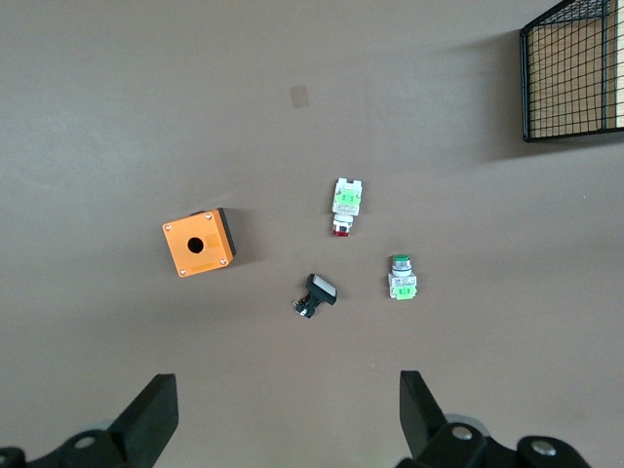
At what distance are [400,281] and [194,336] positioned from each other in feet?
1.10

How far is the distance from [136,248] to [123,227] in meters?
0.04

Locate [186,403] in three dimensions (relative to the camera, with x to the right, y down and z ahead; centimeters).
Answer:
(-21.3, 27.3, 62.2)

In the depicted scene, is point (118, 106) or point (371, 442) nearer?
point (118, 106)

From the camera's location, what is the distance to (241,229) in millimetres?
569

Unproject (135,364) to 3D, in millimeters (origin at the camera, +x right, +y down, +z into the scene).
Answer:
(-291, 204, 607)

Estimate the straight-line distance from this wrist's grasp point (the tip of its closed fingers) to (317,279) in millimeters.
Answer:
405

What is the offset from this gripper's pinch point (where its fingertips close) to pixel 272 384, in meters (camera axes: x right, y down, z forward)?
(-0.060, 0.178, 0.455)

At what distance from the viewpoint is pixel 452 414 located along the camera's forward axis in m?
0.64

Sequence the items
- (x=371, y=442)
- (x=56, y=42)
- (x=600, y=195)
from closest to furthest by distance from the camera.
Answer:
(x=56, y=42) → (x=600, y=195) → (x=371, y=442)

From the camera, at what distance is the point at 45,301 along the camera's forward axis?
0.58 metres

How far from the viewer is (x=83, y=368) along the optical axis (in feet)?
1.99

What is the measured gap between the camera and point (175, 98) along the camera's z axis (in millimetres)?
531

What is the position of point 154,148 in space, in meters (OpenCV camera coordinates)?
(-0.232, -0.129, 0.544)

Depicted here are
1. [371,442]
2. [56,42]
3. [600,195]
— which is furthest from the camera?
[371,442]

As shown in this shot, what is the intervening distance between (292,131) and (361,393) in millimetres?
433

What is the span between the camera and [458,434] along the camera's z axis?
0.10 metres

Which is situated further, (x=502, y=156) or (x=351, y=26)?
(x=502, y=156)

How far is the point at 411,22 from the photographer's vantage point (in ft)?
1.70

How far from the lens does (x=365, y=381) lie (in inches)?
24.45

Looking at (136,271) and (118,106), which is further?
(136,271)

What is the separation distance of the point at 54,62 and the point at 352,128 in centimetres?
42.5

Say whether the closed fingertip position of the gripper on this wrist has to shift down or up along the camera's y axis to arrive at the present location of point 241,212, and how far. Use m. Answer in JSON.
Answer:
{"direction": "up", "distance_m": 0.101}

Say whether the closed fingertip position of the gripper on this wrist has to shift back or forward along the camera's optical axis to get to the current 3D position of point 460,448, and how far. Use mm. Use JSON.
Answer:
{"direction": "back", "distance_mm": 66}

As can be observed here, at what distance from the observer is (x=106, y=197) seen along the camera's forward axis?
555 millimetres

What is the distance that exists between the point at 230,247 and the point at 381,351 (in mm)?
294

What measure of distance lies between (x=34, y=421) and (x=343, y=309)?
54.5cm
